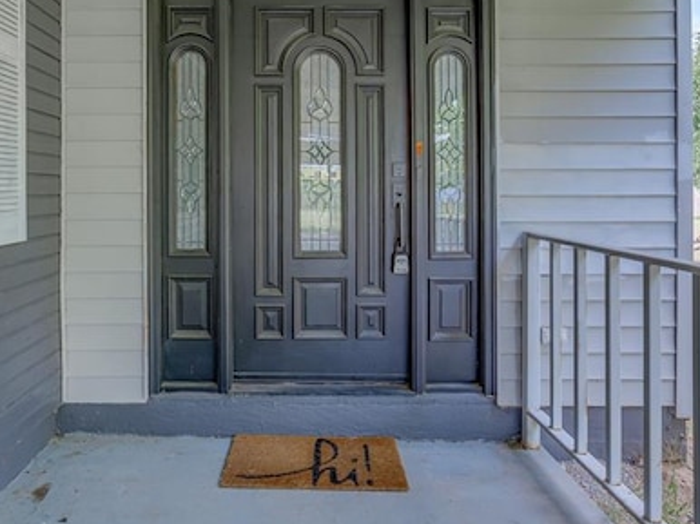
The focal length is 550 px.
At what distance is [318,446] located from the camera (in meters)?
2.66

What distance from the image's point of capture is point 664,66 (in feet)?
8.86

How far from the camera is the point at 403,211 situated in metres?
2.80

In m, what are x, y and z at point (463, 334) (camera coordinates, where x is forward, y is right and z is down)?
(2.90, 0.56, 0.35)

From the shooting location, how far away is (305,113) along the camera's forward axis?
2721 millimetres

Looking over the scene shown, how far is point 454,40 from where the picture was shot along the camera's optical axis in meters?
2.71

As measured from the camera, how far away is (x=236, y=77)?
105 inches

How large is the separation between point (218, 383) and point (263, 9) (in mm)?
1898

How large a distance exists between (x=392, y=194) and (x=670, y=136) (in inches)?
53.6

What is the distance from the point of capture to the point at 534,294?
273cm

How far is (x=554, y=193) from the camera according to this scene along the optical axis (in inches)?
109

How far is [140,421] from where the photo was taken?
8.84 feet

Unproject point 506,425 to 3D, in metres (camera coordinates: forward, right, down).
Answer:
(2.83, 0.74, 0.77)

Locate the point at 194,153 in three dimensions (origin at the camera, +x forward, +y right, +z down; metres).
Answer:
(2.69, -0.79, -0.56)

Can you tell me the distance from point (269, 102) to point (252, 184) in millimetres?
426

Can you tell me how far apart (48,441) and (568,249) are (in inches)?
104

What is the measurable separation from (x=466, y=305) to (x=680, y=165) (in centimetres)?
122

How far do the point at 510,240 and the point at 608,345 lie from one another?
765mm
